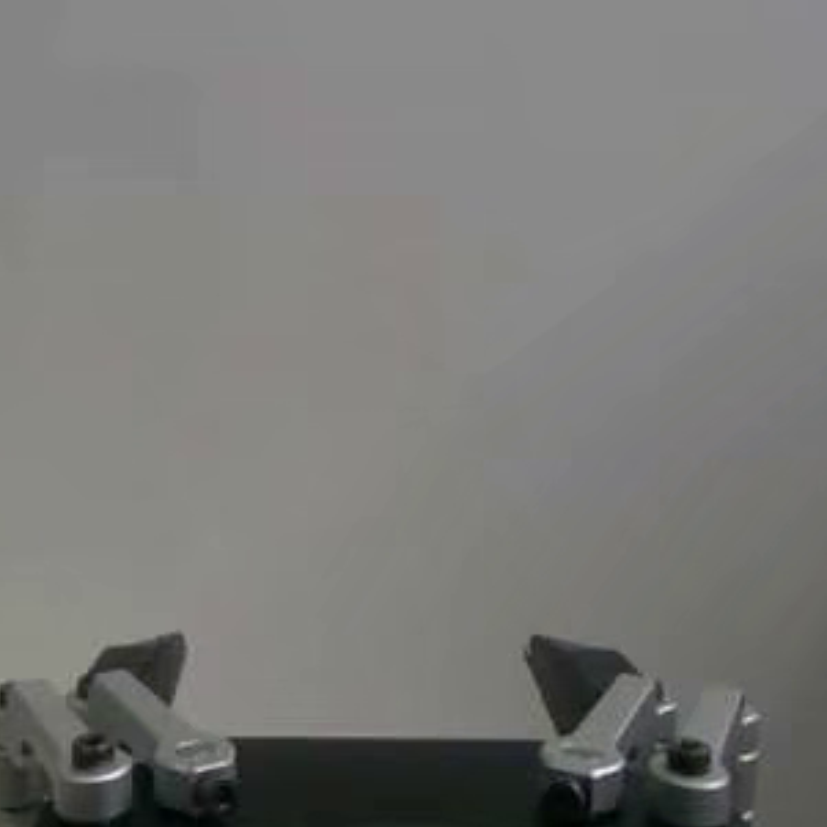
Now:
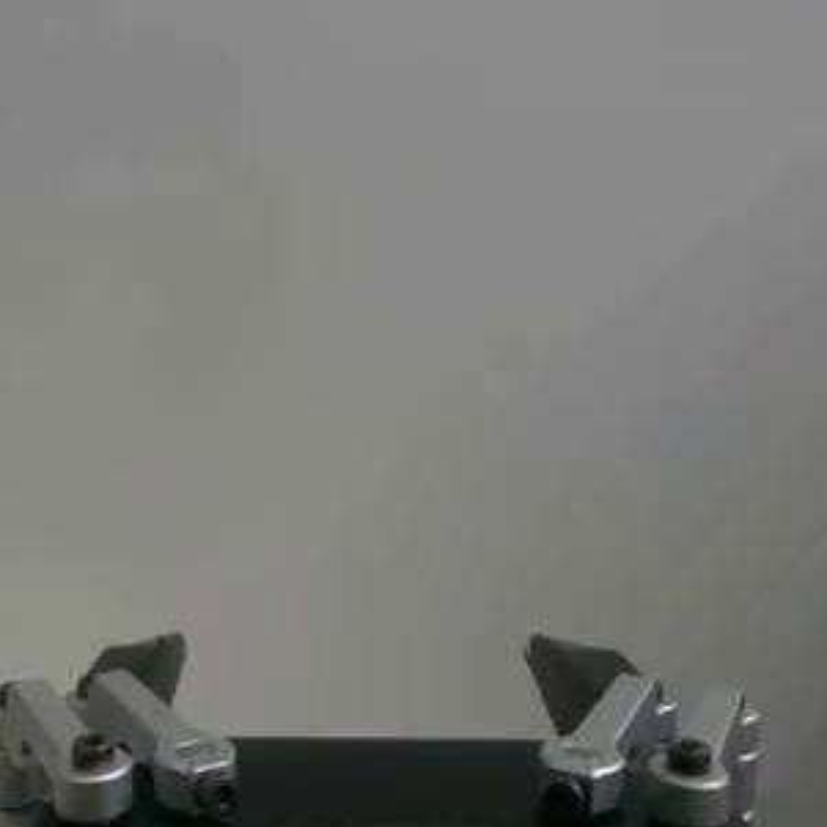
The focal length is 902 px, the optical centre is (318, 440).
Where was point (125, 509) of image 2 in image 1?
[98, 516]
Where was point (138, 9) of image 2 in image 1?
[98, 25]
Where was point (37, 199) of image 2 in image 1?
[3, 214]
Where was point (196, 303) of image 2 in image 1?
[162, 313]
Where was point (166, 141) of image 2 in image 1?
[128, 154]
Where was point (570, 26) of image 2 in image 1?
[520, 34]
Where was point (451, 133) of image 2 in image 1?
[407, 141]
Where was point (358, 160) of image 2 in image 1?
[317, 170]
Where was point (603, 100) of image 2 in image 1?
[553, 106]
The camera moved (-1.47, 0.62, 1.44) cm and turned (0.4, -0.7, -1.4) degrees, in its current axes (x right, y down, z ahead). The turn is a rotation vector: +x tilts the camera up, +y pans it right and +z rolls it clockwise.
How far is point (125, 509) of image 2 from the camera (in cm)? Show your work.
In image 1: (98, 516)
Lens distortion: small
With the camera's turn undone = (98, 516) rotated by (-0.4, 0.7, 1.4) degrees = (108, 517)
Shift in x = 108 − 125 = -17 px
Pixels from centre = 108 − 318 = -210 px
Depth = (focal length × move right − pixels from centre × move ahead) / shift = (902 × (-1.47) − (-210) × 1.44) / (-17) = (-1325.94 − (-302.4)) / (-17) = -1023.54 / (-17) = 60.2 cm
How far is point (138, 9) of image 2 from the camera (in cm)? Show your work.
In image 1: (98, 25)
Lens distortion: small
With the camera's turn undone = (98, 25) rotated by (-0.4, 0.7, 1.4) degrees = (120, 29)
Shift in y = 29 − 9 = 20 px
Pixels from centre = 29 − 440 = -411 px
Depth = (focal length × move down − pixels from centre × move ahead) / shift = (902 × 0.62 − (-411) × 1.44) / 20 = (559.24 − (-591.84)) / 20 = 1151.08 / 20 = 57.6 cm
